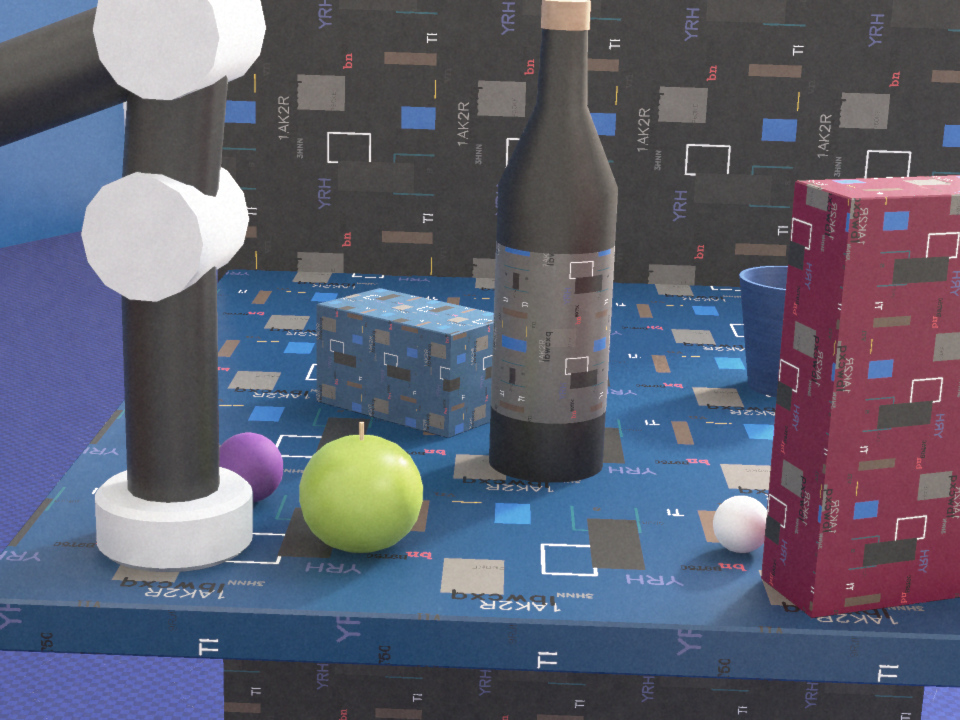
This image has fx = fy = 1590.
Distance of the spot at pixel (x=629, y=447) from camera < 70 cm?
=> no
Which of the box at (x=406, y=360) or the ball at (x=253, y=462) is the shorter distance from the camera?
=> the ball
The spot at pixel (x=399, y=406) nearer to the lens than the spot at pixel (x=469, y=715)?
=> yes
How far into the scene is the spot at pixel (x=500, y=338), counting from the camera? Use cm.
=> 101.5 cm
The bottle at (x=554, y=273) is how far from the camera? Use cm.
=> 98.3 cm
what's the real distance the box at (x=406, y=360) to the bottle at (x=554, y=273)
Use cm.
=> 16.7 cm
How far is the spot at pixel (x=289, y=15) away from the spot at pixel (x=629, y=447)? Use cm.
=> 63.8 cm
